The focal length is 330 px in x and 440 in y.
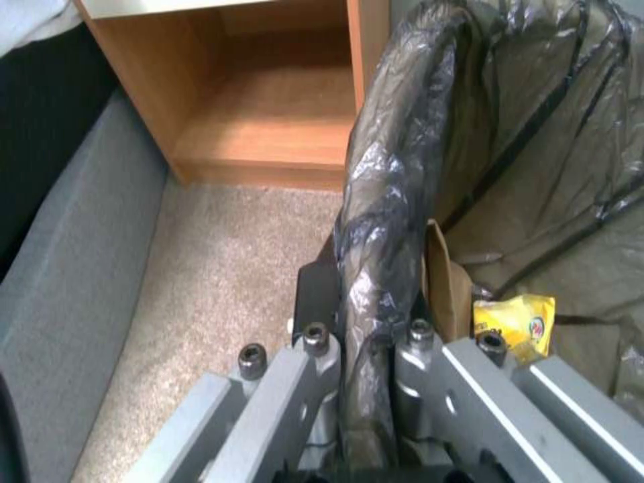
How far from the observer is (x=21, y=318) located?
0.410 meters

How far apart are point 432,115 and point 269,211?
1.738 feet

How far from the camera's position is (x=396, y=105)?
0.122 metres

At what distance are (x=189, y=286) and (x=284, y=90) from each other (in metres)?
0.339

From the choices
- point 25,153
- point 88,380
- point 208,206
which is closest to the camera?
point 25,153

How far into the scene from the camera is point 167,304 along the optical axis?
59.6 centimetres

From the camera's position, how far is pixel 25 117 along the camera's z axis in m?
0.414

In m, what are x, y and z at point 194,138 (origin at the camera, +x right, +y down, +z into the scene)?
(-0.252, -0.156, 0.647)

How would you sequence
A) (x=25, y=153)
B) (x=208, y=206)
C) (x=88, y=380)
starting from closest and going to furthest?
(x=25, y=153) → (x=88, y=380) → (x=208, y=206)

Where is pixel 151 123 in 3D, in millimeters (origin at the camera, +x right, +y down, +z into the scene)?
(-312, -167, 600)

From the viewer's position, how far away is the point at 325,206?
61.2cm

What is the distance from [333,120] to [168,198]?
363 millimetres

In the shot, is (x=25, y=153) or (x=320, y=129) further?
(x=320, y=129)

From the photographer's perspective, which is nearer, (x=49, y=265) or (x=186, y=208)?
(x=49, y=265)

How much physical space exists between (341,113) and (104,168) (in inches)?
15.77

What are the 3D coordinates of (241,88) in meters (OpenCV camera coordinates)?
(-0.168, -0.244, 0.684)

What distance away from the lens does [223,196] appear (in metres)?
0.671

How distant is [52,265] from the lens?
445 millimetres

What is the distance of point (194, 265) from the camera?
61.8 centimetres

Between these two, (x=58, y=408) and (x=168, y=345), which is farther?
(x=168, y=345)

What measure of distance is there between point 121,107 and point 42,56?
0.131 meters

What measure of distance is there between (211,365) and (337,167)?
1.051ft

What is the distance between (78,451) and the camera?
505 mm
